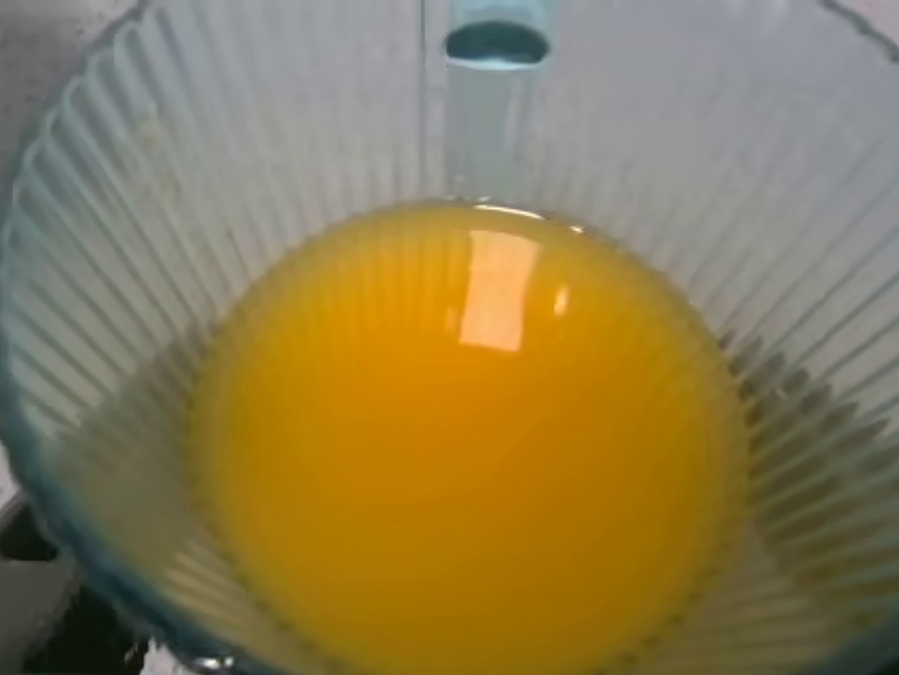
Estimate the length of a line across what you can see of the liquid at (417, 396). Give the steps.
Physical size ~ 9.1 cm
Edges: (286, 265), (658, 637)
Size in the image = sqrt((658 - 286)**2 + (637 - 265)**2) = 526 px
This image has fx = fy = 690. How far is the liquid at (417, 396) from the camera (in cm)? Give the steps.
Depth = focal length * physical size / size in the image = 690 * 9.1 / 526 = 11.9 cm
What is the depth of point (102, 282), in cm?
9.9
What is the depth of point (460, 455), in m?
0.115
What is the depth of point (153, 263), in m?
0.109
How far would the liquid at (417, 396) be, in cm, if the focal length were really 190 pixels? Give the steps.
Depth = focal length * physical size / size in the image = 190 * 9.1 / 526 = 3.3 cm
